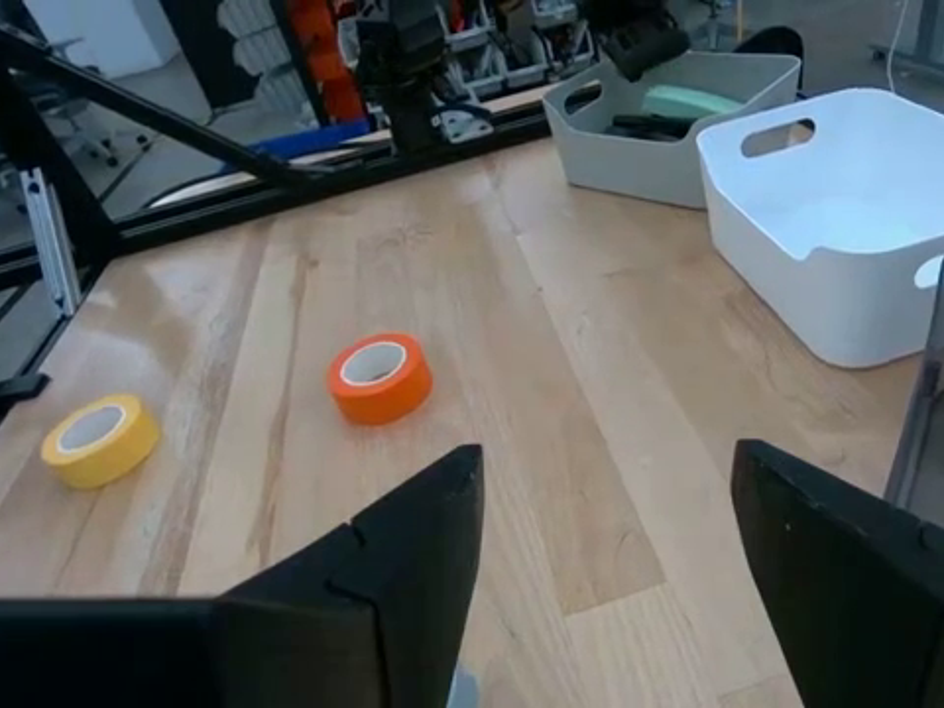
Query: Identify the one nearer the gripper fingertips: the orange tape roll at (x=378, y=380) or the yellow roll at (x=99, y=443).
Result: The orange tape roll sits closer.
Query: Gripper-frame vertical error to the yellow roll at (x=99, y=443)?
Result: The gripper should go 13.2 cm down.
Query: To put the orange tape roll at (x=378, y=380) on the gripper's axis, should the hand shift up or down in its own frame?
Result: Shift down.
